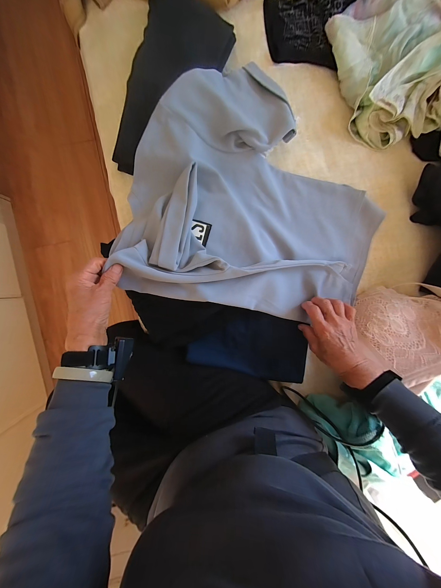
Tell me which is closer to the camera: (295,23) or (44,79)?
(295,23)

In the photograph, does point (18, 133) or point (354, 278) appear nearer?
point (354, 278)

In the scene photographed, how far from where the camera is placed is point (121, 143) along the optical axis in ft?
1.367

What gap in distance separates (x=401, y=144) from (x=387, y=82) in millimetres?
120

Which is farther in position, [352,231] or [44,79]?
[44,79]

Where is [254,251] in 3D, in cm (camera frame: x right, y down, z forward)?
(6.7, -8.3, 40.0)

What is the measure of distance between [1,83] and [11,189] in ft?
1.265

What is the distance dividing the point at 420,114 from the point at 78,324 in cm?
74.9

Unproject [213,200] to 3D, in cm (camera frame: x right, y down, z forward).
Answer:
(-1.3, -17.6, 38.7)

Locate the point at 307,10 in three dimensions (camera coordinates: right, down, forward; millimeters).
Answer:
(177, -575, 419)

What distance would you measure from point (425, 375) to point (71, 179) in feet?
4.238

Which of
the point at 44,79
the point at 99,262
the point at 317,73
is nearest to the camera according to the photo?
the point at 99,262

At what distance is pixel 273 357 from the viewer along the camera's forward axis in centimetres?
46.4

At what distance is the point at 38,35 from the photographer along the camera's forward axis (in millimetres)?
785

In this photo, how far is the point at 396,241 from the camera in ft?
1.547

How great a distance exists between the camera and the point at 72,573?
0.193 metres

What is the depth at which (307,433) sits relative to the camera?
14.01 inches

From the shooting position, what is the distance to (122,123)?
418mm

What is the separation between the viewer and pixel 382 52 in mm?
413

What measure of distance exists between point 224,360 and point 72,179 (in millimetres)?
1000

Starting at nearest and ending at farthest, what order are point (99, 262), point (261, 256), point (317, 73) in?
point (99, 262), point (261, 256), point (317, 73)

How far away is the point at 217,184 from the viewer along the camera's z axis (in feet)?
1.273

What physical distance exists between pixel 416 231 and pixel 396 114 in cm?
24.1
